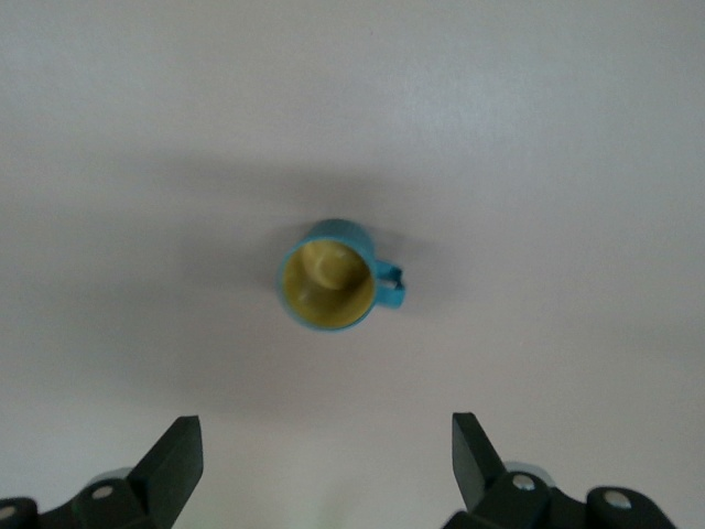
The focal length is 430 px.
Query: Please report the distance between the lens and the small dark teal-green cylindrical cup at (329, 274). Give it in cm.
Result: 43.1 centimetres
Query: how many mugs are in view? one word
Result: One
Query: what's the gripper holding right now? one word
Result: Nothing
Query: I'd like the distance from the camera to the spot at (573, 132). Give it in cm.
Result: 38.6 centimetres
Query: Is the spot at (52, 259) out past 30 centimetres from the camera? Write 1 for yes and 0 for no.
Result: 1
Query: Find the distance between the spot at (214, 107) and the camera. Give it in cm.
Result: 40.2 centimetres
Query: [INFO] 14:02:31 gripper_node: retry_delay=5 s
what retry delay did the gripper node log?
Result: The gripper node logged a retry delay of 5 s.
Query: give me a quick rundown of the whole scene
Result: A blue mug with a yellow interior sits on a plain, pale grey surface, with its handle pointing right. Soft shadows spread across the surface around it. Two black gripper fingers show at the bottom left and bottom right, with open space between them.
